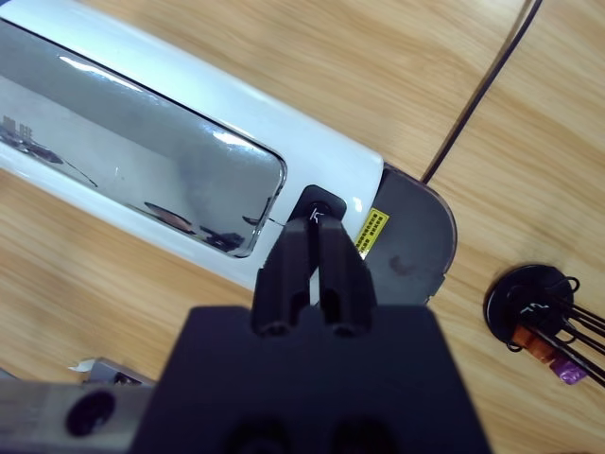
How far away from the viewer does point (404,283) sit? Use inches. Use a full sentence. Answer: The distance between the lens and point (404,283) is 7.1 inches.
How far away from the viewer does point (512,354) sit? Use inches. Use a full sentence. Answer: The distance between the lens and point (512,354) is 14.6 inches.
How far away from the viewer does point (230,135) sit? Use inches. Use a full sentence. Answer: The distance between the lens and point (230,135) is 4.6 inches.
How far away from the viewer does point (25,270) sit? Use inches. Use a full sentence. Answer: The distance between the lens and point (25,270) is 14.5 inches.
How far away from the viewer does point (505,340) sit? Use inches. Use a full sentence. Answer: The distance between the lens and point (505,340) is 14.2 inches.
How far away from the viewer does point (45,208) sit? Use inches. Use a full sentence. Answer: The distance between the lens and point (45,208) is 13.8 inches.
